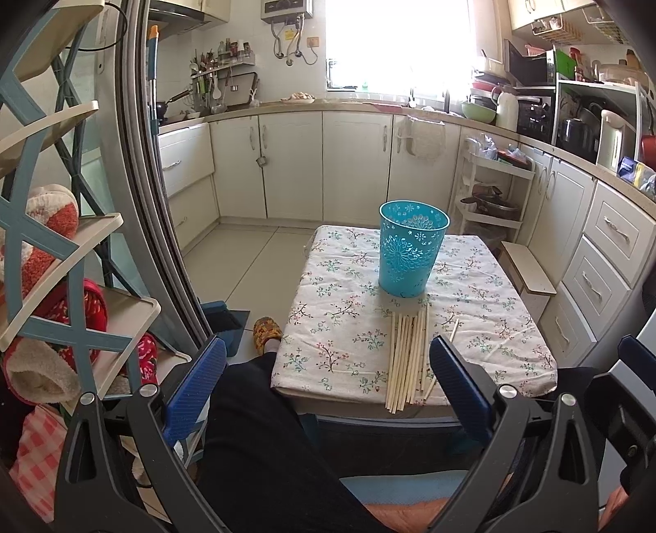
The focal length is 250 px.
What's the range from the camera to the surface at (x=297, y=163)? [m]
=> 1.34 m
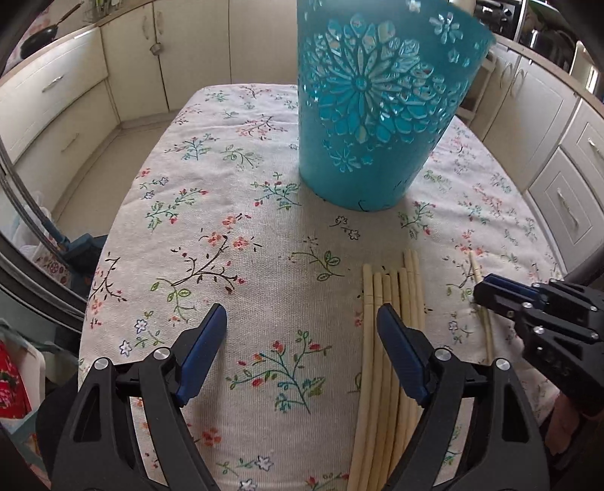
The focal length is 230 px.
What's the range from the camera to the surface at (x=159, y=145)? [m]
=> 0.20 m
